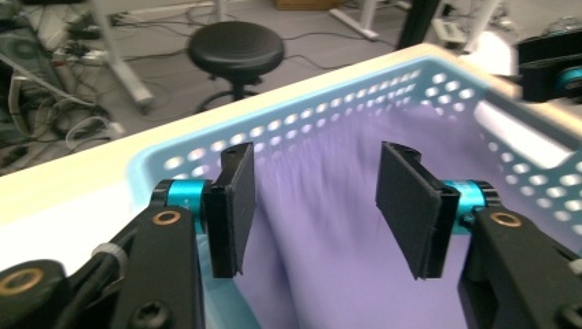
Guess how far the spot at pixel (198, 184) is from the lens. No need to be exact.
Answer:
About 0.08 m.
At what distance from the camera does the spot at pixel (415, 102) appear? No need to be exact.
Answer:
Roughly 0.32 m from the viewpoint.
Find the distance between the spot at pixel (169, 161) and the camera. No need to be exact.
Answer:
Depth: 0.19 m.
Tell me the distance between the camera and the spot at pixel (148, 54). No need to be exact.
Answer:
Close to 1.65 m.
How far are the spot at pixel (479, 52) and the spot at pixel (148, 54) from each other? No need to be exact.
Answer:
About 2.09 m apart.
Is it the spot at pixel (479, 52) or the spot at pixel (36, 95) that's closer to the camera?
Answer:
the spot at pixel (36, 95)
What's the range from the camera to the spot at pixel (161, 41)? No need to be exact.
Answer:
1.75 m.
